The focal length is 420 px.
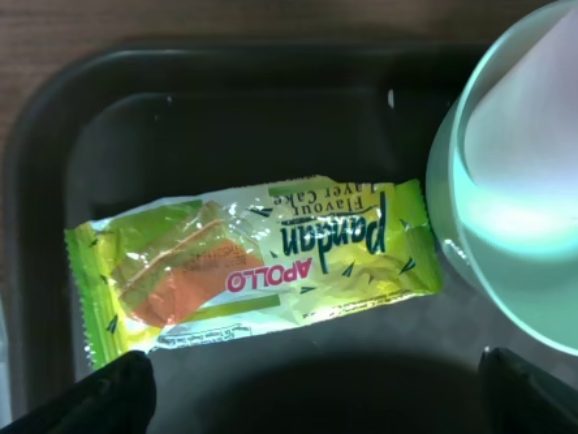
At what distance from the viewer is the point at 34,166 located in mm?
155

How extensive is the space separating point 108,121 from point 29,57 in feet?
0.124

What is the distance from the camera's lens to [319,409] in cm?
16.6

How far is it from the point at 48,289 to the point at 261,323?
0.078 meters

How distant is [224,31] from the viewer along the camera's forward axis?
0.171 m

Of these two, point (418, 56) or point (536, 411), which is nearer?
point (536, 411)

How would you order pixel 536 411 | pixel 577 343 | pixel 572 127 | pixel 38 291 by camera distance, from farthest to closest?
pixel 38 291 > pixel 577 343 > pixel 572 127 > pixel 536 411

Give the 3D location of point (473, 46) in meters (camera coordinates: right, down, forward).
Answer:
(0.080, -0.074, 0.178)

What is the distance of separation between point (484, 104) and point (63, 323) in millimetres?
168

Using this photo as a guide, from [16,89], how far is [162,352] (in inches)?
4.43

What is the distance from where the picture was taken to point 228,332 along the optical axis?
0.494 ft

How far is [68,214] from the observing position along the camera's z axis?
0.161 meters

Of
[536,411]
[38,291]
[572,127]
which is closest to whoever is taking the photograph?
[536,411]

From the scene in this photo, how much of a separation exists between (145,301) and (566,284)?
163 mm

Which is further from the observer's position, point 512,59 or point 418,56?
point 418,56

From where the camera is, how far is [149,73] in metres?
0.162

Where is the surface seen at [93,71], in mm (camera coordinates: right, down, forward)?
(-70, -52, 156)

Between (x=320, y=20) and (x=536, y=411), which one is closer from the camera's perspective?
(x=536, y=411)

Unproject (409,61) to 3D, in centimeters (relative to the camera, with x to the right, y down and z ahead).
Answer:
(5.0, -6.4, 17.2)

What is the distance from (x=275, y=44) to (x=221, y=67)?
23mm

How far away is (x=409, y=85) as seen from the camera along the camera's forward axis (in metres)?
0.175

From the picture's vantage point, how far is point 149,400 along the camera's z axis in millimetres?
94

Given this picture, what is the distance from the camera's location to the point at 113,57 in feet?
0.514
